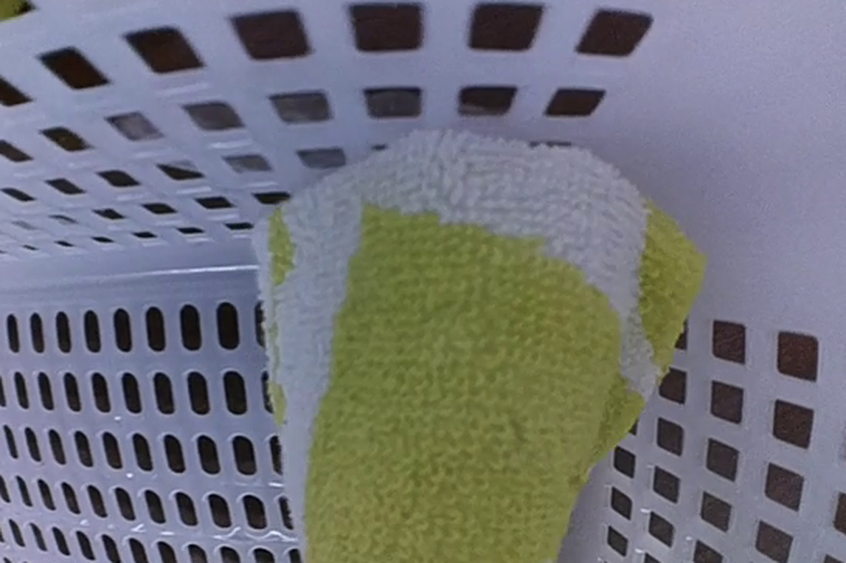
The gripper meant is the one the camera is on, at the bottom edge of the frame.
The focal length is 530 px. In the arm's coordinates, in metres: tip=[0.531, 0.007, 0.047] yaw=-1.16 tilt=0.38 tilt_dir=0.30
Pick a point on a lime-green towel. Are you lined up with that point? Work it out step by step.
Lime-green towel: at (478, 300)
Spot straight below the gripper: (432, 491)
Offset right in the image ≈ 0.004 m
Offset up in the image ≈ 0.053 m
Image right, in the arm's axes = (cos(yaw), sin(yaw)) = (cos(-1.16), sin(-1.16)) = (0.399, -0.917)
Image up, in the arm's axes = (-sin(yaw), cos(yaw)) = (0.917, 0.399)
Move = offset right * image right + offset up * image up = 0.004 * (0.399, -0.917) + 0.053 * (0.917, 0.399) = (0.050, 0.017) m
Goal = tip + move = (0.531, 0.007) + (0.050, 0.017) = (0.581, 0.024) m
Length of the move = sqrt(0.050^2 + 0.017^2) = 0.053 m
Lined up (within 0.02 m)? 0.053 >= 0.02, so no
